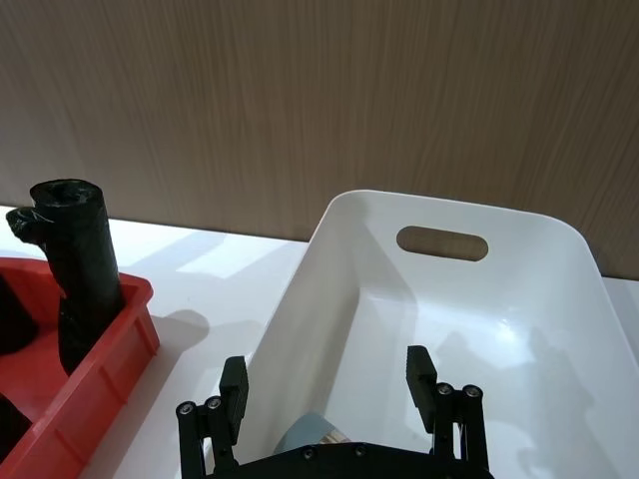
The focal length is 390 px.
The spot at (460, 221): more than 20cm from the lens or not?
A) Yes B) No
A
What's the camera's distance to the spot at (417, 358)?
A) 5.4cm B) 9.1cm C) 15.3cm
C
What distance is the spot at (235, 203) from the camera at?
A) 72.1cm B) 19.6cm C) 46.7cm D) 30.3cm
C
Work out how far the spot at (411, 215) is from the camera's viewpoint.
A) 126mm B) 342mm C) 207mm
B
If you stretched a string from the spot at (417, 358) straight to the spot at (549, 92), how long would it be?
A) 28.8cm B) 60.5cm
A
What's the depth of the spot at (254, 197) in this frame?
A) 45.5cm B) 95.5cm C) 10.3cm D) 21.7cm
A
